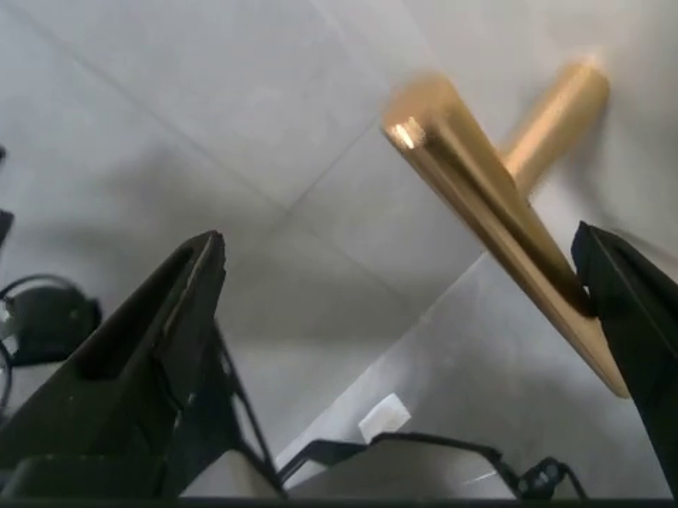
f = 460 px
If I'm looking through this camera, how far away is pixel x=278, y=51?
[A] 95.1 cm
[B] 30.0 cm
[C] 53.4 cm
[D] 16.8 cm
[C]
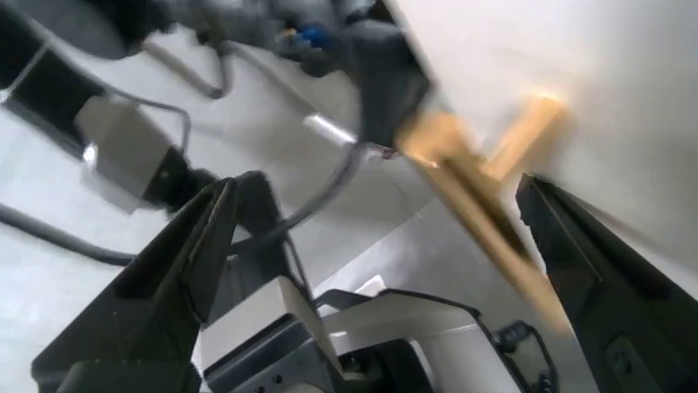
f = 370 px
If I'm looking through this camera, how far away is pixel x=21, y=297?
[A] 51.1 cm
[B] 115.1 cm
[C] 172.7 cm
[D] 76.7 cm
[D]
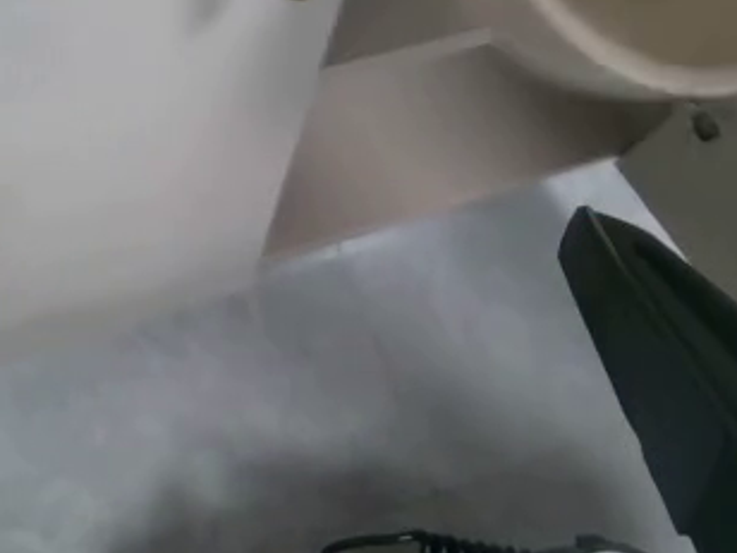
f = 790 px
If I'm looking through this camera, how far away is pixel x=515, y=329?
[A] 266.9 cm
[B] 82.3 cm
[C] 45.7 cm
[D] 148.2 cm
[B]
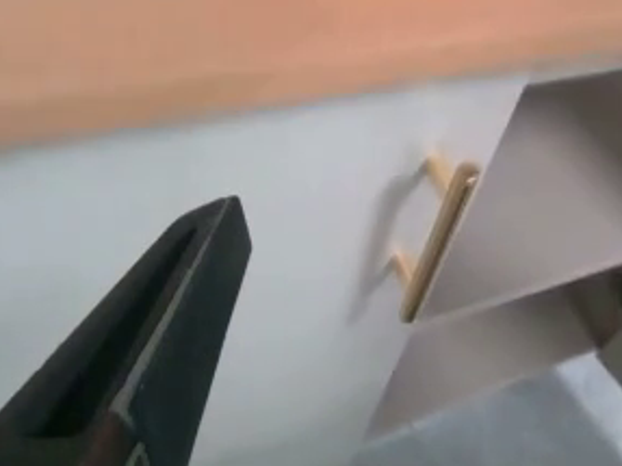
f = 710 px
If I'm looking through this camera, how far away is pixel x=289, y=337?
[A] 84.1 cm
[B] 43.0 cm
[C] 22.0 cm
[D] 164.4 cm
[B]
